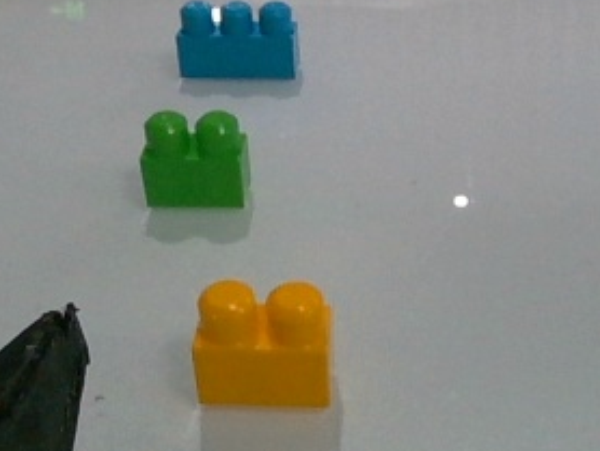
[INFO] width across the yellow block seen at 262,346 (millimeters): 63
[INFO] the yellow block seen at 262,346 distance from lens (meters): 0.395
